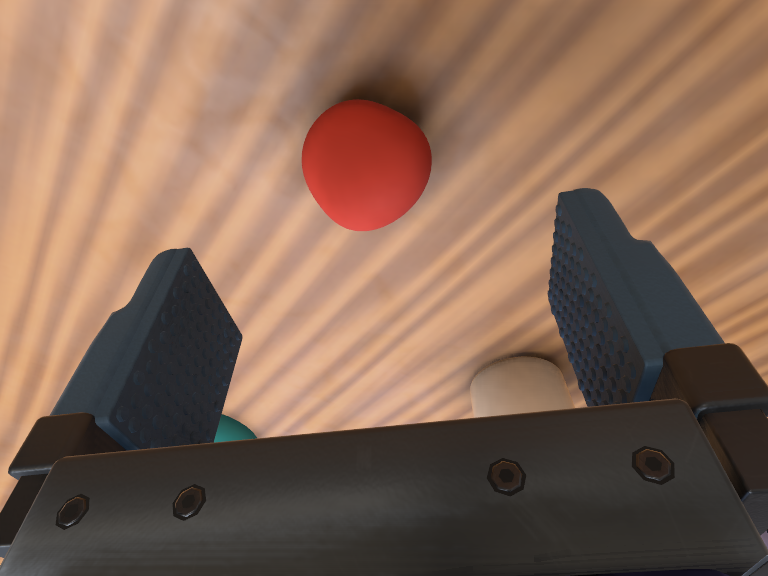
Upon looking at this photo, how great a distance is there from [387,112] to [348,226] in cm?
4.4

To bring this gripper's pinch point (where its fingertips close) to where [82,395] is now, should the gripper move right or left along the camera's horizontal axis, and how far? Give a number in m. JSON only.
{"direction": "left", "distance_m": 0.057}

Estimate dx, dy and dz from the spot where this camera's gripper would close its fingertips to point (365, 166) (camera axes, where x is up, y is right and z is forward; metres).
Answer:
(0.038, -0.005, 0.031)

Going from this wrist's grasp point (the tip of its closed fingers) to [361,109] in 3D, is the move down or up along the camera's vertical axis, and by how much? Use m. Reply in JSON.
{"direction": "up", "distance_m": 0.060}

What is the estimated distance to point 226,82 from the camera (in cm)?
18.4

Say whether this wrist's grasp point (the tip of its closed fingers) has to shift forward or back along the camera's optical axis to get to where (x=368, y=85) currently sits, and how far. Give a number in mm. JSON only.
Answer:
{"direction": "forward", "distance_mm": 54}

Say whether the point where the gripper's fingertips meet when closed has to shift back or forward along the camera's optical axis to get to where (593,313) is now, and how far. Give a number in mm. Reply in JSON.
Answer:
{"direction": "back", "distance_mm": 35}

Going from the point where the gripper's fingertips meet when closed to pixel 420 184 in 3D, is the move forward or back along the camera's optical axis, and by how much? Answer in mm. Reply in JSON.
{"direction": "forward", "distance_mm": 40}

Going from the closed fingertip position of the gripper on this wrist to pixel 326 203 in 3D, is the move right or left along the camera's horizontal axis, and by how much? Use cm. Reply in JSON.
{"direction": "left", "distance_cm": 2.0}

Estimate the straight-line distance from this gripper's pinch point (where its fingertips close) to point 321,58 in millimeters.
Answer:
99

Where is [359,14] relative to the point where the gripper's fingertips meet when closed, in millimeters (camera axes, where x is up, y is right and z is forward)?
(95, -7, 37)

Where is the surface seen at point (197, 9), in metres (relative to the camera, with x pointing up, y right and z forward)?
(0.100, -0.067, 0.166)

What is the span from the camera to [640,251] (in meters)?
0.093

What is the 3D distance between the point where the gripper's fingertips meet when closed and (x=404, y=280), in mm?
129

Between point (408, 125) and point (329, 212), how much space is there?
0.043 meters

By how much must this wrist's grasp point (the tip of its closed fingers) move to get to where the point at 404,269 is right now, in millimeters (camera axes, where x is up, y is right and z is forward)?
(6, 13, 123)

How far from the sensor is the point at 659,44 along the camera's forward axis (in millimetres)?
176

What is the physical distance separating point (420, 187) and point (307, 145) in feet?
0.149

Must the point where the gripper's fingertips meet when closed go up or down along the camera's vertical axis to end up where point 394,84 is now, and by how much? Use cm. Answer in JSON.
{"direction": "up", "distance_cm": 7.7}

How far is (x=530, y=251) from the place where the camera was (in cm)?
24.6
